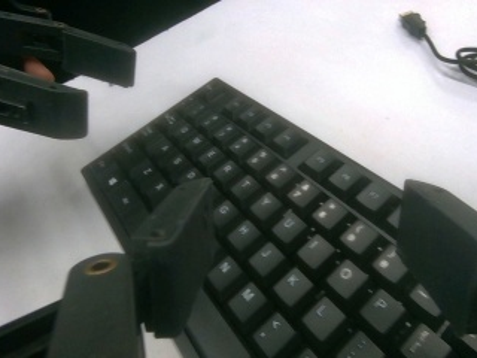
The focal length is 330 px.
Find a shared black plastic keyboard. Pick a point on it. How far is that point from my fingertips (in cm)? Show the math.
Where the fingertips would meet: pixel (302, 198), depth ~ 11.2 cm
Shared black plastic keyboard: pixel (275, 231), depth ~ 16.2 cm
Ahead = object depth - fingertip depth = 16.2 - 11.2 = 5.0 cm
Right of the fingertips ~ -1.0 cm
Down from the fingertips ~ 2.0 cm
Straight-line distance = sqrt(ahead**2 + right**2 + down**2) = sqrt(5.0**2 + (-1.0)**2 + 2.0**2) = 5.5 cm
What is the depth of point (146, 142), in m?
0.230
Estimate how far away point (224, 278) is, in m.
0.153
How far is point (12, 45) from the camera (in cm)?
17.8
